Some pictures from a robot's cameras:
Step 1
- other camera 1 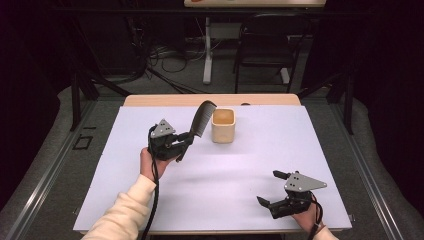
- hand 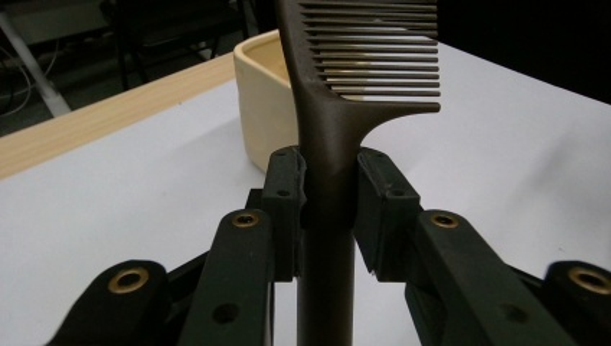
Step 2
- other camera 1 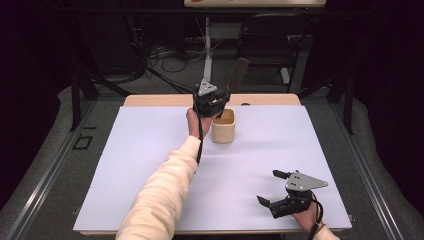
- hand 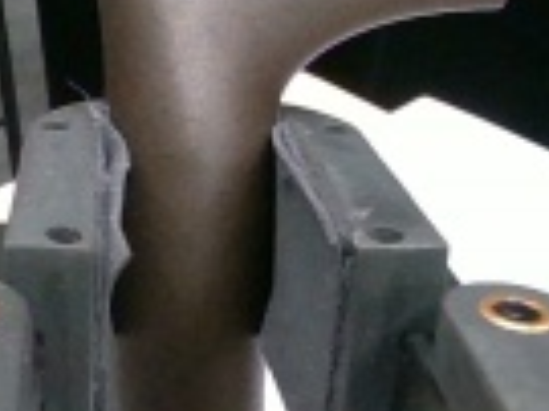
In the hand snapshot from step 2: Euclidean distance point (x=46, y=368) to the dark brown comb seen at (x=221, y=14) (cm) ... 4.3
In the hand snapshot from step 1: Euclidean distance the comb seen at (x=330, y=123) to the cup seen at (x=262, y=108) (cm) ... 14.3
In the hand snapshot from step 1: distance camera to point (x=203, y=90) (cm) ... 42.3
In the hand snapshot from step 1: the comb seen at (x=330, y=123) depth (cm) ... 9.9
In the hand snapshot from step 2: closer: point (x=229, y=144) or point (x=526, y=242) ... point (x=229, y=144)
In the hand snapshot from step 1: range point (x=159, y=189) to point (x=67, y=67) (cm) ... 181.8
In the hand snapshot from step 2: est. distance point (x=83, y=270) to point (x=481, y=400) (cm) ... 3.4
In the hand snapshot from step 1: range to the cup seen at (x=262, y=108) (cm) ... 23.3
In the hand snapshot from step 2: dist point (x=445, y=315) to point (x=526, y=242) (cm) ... 35.2
